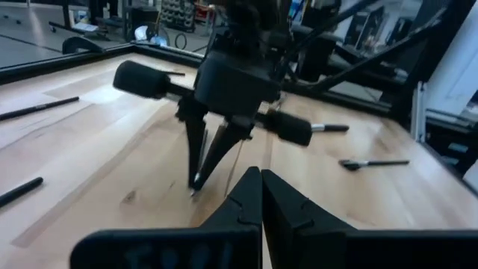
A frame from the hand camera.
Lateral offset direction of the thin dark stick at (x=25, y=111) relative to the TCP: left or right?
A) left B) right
A
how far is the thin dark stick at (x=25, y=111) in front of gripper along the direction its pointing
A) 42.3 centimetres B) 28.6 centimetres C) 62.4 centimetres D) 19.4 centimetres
D
